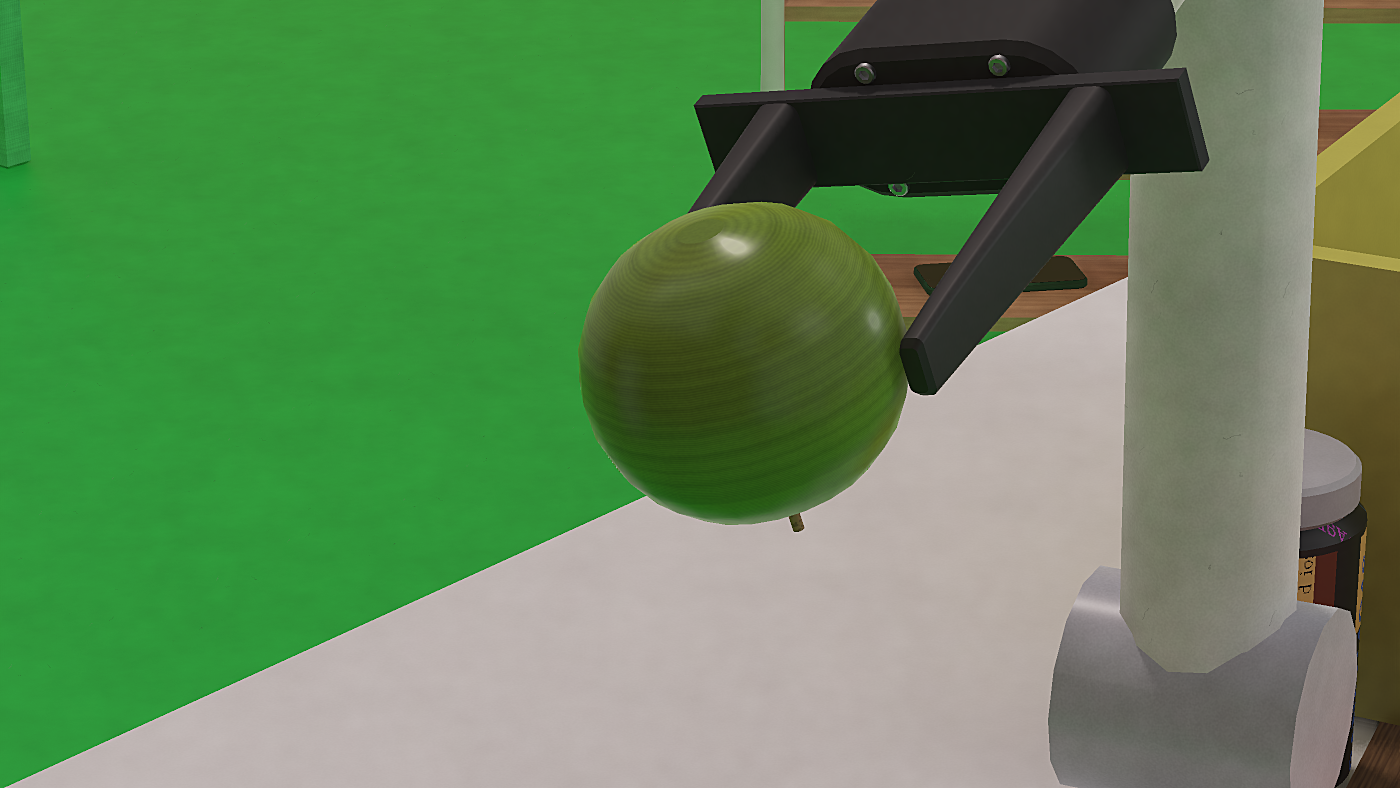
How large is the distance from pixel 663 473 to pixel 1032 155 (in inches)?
4.57

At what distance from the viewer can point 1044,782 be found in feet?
4.24

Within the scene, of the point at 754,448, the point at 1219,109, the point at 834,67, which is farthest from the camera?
the point at 1219,109

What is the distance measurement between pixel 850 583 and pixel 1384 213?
0.829ft

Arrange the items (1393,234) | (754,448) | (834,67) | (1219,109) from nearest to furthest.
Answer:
(754,448) < (834,67) < (1219,109) < (1393,234)

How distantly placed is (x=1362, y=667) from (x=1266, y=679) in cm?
25.3

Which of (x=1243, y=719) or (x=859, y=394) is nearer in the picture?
(x=859, y=394)

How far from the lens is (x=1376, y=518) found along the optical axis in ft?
4.28

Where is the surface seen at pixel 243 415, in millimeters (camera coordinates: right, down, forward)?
(-423, 20, 3434)

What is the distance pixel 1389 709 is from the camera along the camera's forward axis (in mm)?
1326

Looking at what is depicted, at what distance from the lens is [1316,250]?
1.29m

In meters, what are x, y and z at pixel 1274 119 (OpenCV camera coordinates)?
(0.159, -0.076, 1.024)

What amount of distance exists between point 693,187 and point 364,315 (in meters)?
0.53

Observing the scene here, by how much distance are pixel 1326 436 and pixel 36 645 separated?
186.2 cm

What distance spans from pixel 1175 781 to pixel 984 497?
17.30 inches

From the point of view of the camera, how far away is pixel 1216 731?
1.09 metres

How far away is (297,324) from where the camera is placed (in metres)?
3.67

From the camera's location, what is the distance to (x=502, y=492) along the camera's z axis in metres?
3.26

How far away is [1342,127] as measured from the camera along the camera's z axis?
3276mm

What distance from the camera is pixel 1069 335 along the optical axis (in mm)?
1715

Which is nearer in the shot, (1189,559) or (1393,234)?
(1189,559)

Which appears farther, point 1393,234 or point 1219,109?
point 1393,234

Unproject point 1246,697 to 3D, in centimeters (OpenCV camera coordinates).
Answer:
(16.0, 8.9, 108.3)
